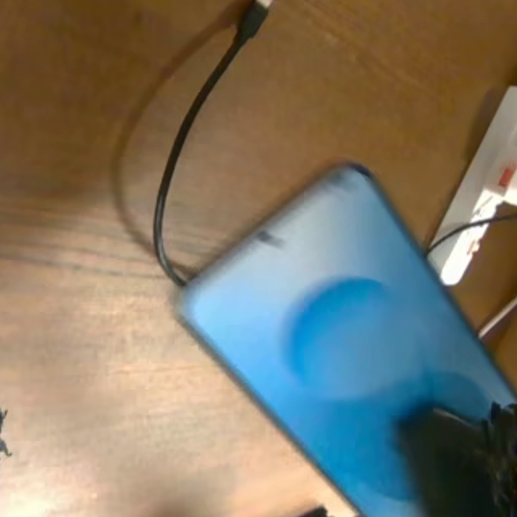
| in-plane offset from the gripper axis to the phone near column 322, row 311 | right by 2.3cm, down by 2.3cm |
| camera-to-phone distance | 17.1cm |
